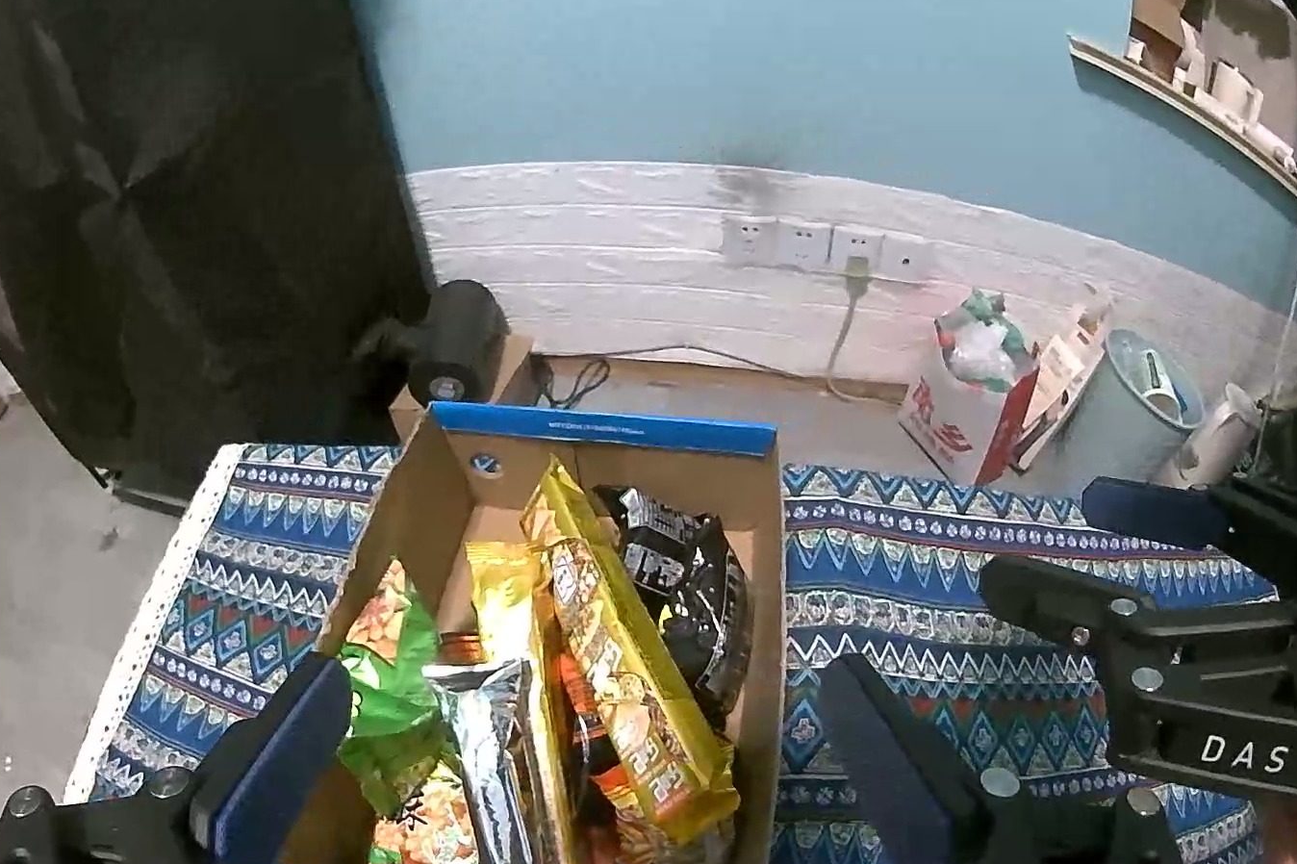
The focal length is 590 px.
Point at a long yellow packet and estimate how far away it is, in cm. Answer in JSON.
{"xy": [625, 669], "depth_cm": 25.3}
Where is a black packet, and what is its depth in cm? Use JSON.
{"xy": [683, 592], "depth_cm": 31.7}
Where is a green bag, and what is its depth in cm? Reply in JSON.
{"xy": [390, 688], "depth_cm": 26.5}
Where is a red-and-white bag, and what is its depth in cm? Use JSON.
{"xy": [962, 419], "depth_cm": 73.2}
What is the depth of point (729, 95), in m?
0.652
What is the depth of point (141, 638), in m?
0.394
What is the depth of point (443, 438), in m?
0.392
